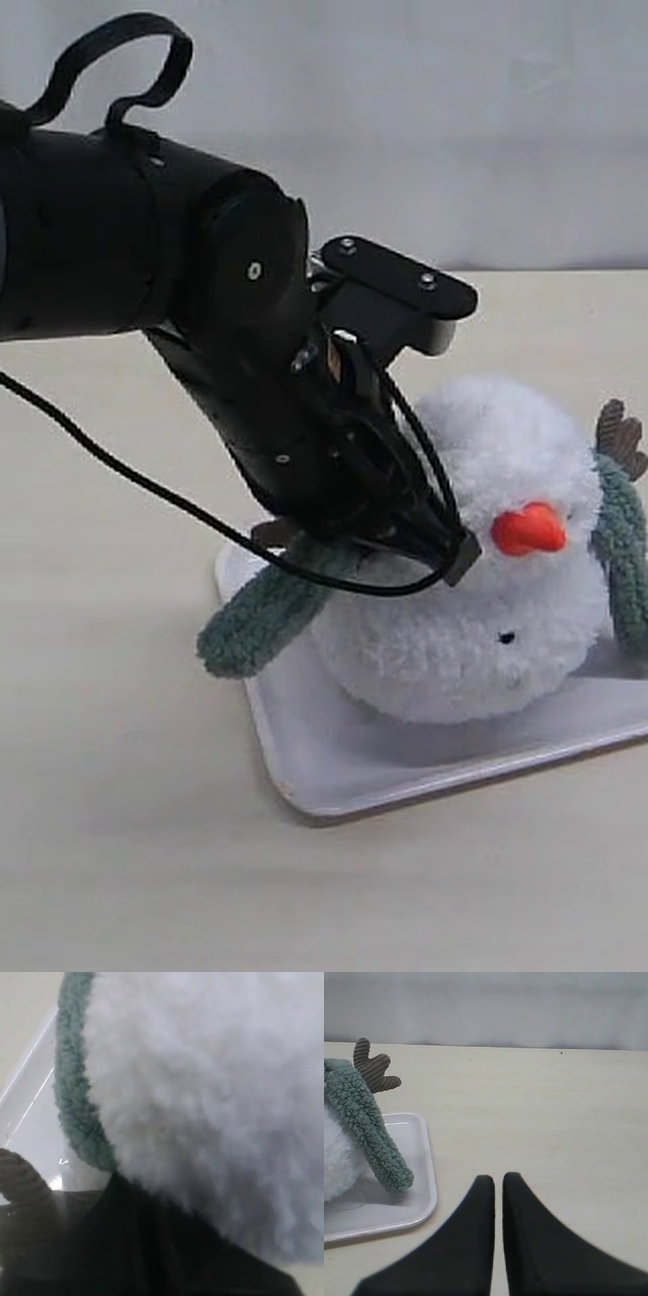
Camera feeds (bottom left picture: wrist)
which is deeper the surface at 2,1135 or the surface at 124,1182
surface at 2,1135
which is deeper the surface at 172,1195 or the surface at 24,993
surface at 24,993
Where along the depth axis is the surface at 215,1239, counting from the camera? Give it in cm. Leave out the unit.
7.4
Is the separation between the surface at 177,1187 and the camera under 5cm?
Nope.
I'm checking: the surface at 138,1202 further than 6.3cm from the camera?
Yep.
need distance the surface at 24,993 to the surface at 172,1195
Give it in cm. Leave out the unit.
19.7
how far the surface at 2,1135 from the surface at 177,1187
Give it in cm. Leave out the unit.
17.0
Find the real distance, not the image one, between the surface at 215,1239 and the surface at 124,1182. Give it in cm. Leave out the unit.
3.6
